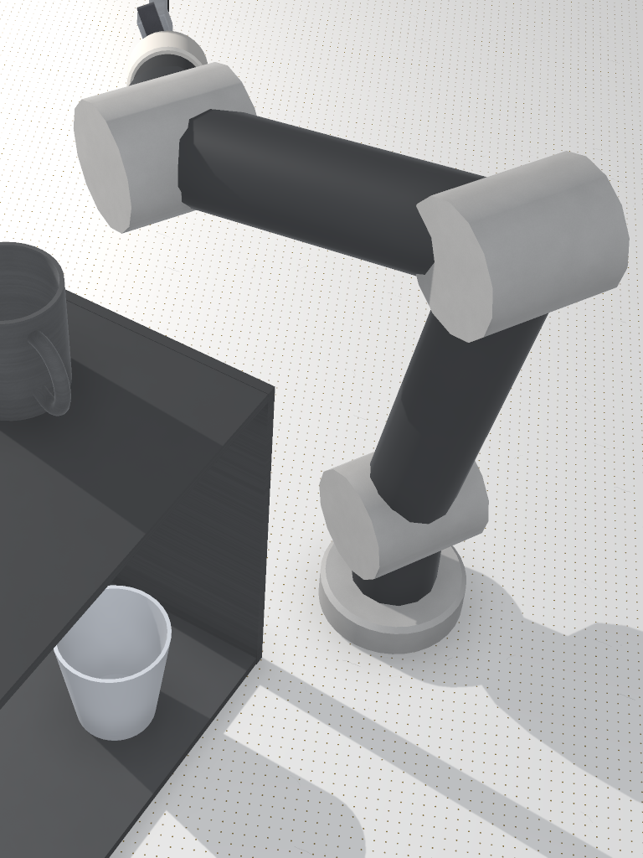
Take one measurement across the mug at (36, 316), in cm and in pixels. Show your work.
Actual size ≈ 10.7 cm
Edge pixels: (36, 247), (36, 416)
Size in the image = 416 - 247 = 169 px
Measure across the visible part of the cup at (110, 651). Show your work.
Actual size ≈ 11.5 cm
Edge pixels: (93, 734), (124, 586)
Size in the image = √((124 - 93)² + (734 - 586)²) = 151 px
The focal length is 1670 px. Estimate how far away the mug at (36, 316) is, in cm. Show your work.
Distance = focal length × actual size / size in the image = 1670 × 10.7 / 169 = 105.7 cm
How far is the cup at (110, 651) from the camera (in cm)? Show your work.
Distance = focal length × actual size / size in the image = 1670 × 11.5 / 151 = 127.2 cm
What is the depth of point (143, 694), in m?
1.209
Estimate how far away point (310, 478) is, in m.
1.453
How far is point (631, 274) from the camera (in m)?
1.661
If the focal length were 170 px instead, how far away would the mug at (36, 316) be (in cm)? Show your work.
Distance = focal length × actual size / size in the image = 170 × 10.7 / 169 = 10.8 cm
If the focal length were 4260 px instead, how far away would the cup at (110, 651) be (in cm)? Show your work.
Distance = focal length × actual size / size in the image = 4260 × 11.5 / 151 = 324.4 cm
